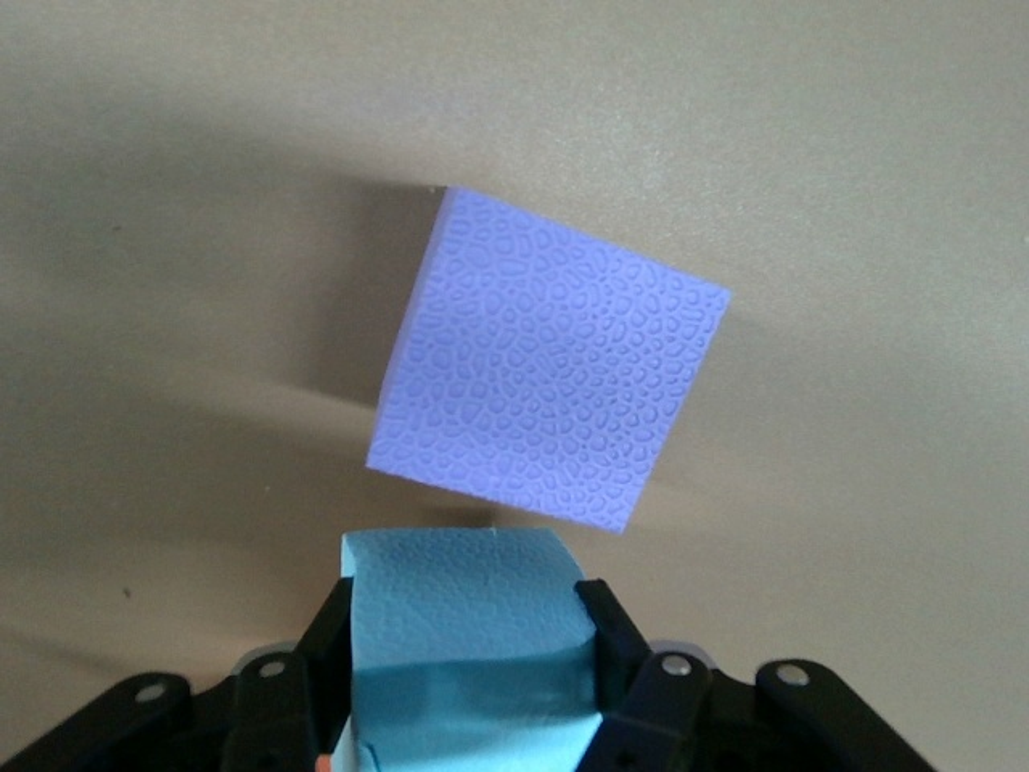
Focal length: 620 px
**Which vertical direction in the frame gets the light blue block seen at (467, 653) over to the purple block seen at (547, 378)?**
up

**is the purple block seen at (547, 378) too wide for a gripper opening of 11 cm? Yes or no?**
No

